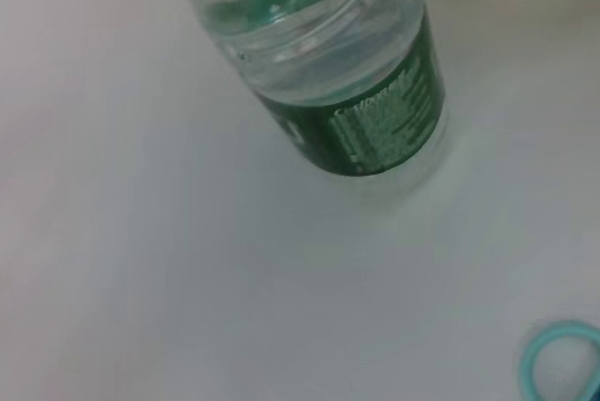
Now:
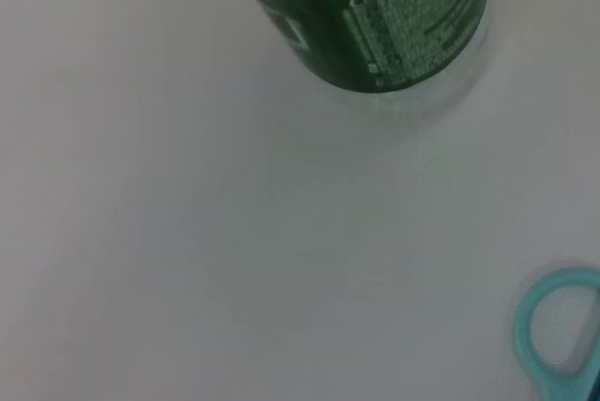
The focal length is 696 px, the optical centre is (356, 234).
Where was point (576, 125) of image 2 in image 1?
[518, 202]
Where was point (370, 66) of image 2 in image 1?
[352, 157]
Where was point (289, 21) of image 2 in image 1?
[289, 124]
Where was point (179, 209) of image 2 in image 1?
[198, 271]
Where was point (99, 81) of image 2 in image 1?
[134, 167]
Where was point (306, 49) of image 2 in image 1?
[302, 144]
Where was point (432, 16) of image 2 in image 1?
[397, 121]
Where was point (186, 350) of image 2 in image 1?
[201, 388]
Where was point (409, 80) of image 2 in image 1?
[382, 167]
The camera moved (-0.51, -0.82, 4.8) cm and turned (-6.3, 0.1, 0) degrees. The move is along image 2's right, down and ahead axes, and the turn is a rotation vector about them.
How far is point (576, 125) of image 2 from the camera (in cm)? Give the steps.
Same point in image 1: (518, 202)
Lens distortion: small
Without the rotation = (518, 202) rotated by (6.3, -0.1, 0) degrees = (519, 125)
Parallax in x = 519 - 576 = -57 px
Pixels from centre = 519 - 356 = 163 px
Depth = (focal length * move right - pixels from centre * move ahead) / parallax = (696 * (-0.51) - 163 * 4.8) / (-57) = (-354.96 - 782.4) / (-57) = -1137.36 / (-57) = 20.0 cm
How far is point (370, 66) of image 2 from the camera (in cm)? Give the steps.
Same point in image 1: (352, 157)
Lens distortion: small
Without the rotation = (352, 157) rotated by (6.3, -0.1, 0) degrees = (351, 78)
Parallax in x = 351 - 370 = -19 px
Pixels from centre = 351 - 356 = -5 px
Depth = (focal length * move right - pixels from centre * move ahead) / parallax = (696 * (-0.51) - (-5) * 4.8) / (-19) = (-354.96 - (-24)) / (-19) = -330.96 / (-19) = 17.4 cm
